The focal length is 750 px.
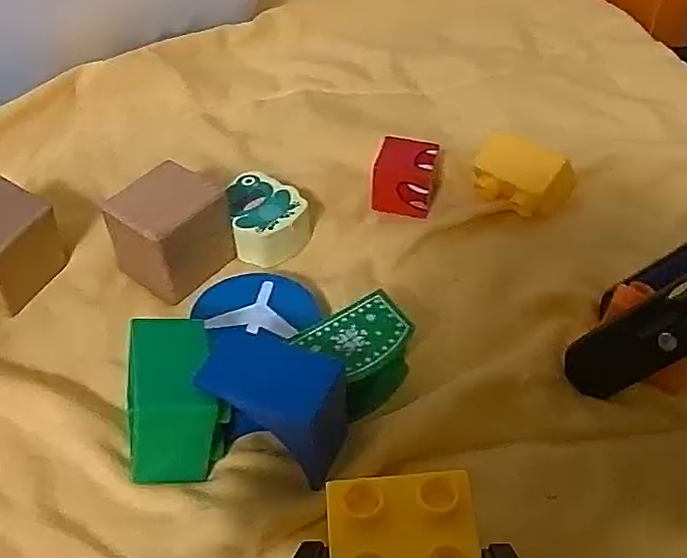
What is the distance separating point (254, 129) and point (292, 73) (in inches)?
1.71

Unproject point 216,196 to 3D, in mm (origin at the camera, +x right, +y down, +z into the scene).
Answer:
(-38, -25, 223)

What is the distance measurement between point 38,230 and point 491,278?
0.144 meters

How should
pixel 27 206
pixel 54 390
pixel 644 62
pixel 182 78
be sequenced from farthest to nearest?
pixel 644 62 → pixel 182 78 → pixel 27 206 → pixel 54 390

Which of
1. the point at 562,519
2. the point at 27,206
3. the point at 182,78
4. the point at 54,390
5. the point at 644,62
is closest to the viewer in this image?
the point at 562,519

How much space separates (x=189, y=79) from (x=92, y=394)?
0.156 meters

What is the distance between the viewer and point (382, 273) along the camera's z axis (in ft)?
0.771

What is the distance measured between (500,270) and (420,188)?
39 mm

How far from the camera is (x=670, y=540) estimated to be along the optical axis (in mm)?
169

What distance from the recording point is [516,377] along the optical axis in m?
0.195

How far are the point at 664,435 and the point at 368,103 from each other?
0.178 m

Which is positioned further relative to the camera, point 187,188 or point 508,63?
point 508,63

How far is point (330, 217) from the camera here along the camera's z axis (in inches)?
10.05

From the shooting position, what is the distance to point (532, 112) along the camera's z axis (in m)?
0.304

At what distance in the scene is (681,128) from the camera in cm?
30.6

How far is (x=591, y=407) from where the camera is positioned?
19.6 centimetres

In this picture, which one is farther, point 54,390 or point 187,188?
point 187,188

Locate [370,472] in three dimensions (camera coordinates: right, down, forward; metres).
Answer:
(0.006, 0.047, 0.178)

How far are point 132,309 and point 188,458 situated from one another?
0.067 meters

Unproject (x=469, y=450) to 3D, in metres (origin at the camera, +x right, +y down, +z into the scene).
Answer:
(0.032, 0.044, 0.185)

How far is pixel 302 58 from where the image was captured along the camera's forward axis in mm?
323

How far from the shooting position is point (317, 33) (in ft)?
1.113

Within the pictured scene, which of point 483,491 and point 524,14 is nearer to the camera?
point 483,491
